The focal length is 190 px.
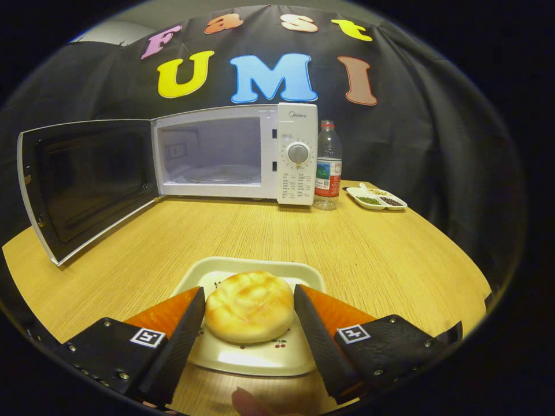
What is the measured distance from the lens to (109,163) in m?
0.24

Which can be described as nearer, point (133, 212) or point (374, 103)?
point (133, 212)

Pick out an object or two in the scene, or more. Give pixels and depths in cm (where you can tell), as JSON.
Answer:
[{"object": "round golden bun", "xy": [250, 306], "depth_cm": 11.7}, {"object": "table", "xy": [383, 255], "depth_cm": 27.0}, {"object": "plastic water bottle", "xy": [327, 164]}, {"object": "small divided dish", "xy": [376, 197], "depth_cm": 47.4}]

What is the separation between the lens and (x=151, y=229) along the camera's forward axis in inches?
11.47

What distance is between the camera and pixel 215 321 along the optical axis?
10.9cm

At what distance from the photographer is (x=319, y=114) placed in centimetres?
64.1

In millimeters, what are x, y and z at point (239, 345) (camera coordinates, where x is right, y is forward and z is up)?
(-26, 117, -134)

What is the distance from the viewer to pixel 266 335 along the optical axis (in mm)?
108

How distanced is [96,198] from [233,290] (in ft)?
1.02

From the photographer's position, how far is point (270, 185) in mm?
413

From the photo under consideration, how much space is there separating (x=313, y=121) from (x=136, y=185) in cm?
40.8

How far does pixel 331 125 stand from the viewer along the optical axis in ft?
1.17

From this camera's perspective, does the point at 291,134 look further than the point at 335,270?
Yes

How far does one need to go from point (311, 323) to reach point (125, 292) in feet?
0.68

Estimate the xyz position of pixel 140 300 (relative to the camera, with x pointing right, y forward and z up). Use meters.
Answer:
(-0.148, 0.144, -0.118)

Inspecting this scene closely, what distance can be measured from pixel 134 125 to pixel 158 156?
0.12 m

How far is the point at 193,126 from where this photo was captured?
37.1 centimetres

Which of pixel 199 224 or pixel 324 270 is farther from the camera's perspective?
pixel 199 224
